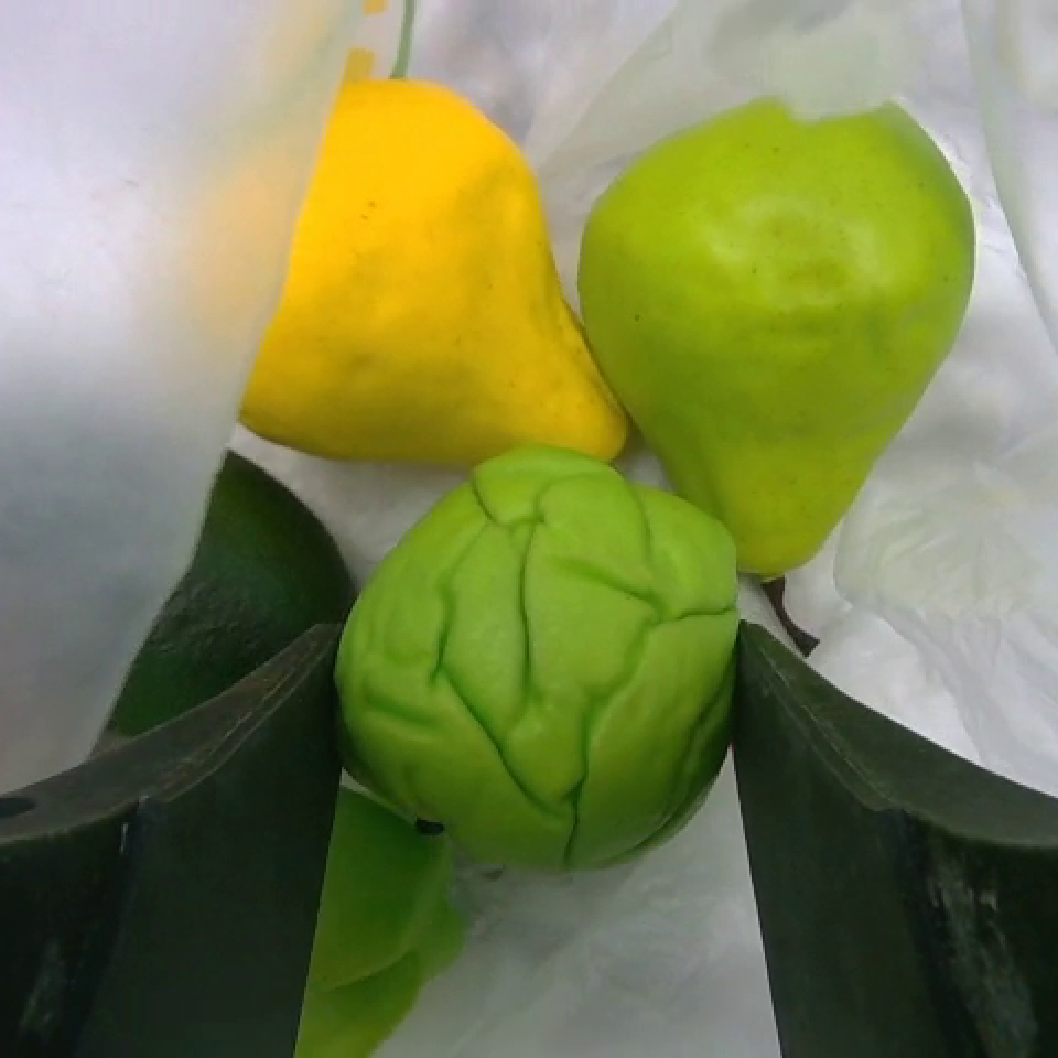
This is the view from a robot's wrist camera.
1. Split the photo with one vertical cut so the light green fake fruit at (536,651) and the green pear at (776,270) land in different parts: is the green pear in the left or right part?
right
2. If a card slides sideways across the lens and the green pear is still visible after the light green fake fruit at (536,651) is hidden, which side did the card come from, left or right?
left
